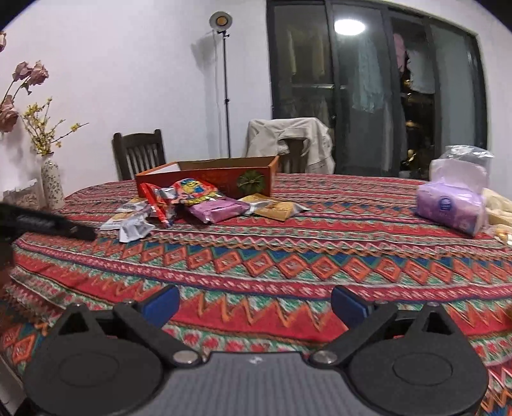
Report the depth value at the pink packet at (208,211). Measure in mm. 370
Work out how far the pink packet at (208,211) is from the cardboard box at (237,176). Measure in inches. 5.3
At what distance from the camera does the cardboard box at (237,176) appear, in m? 0.473
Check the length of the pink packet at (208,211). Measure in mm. 96
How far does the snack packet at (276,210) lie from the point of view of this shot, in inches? 15.2
